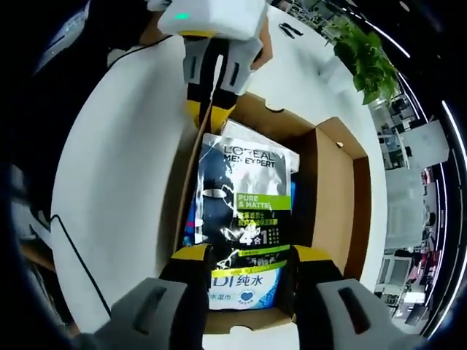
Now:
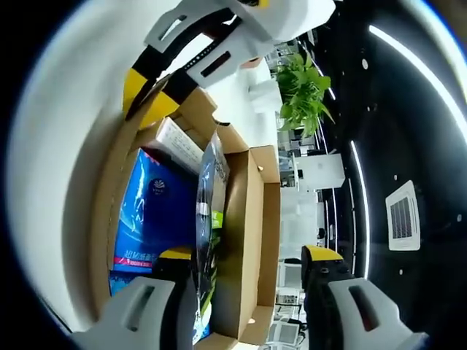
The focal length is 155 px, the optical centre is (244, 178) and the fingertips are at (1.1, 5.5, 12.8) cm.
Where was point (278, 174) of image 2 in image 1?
[362, 149]
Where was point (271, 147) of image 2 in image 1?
[335, 120]
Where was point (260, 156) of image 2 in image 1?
[332, 132]
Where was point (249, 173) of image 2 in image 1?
[320, 150]
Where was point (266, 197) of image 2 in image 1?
[356, 176]
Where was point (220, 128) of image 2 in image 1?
[278, 115]
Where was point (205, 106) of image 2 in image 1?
[256, 103]
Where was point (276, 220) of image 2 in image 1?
[368, 200]
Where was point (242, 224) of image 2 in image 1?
[314, 206]
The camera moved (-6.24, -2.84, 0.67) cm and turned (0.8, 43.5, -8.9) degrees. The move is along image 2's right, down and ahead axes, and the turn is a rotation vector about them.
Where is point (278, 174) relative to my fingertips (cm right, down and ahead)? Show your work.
Match in image 1: (362, 149)
Lens distortion: too large to triangulate
Depth by eye ≈ 32.5 cm
Right of the camera = (x - centre x) · depth / focal length = (278 - 244) · 32.5 / 155 = 7.1 cm
Down from the camera = (y - centre y) · depth / focal length = (174 - 178) · 32.5 / 155 = -0.8 cm
Offset = (right, down, depth) - fingertips = (7.1, -0.8, 32.5) - (1.1, 5.5, 12.8) = (6.0, -6.3, 19.7) cm
Between the fingers? no
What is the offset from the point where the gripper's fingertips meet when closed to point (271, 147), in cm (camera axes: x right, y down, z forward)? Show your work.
Match in image 1: (335, 120)
Lens distortion: too large to triangulate
Depth by eye ≈ 23.3 cm
Right of the camera = (x - centre x) · depth / focal length = (271 - 244) · 23.3 / 155 = 4.1 cm
Down from the camera = (y - centre y) · depth / focal length = (147 - 178) · 23.3 / 155 = -4.7 cm
Offset = (right, down, depth) - fingertips = (4.1, -4.7, 23.3) - (1.1, 5.5, 12.8) = (3.0, -10.2, 10.5) cm
Between the fingers? no
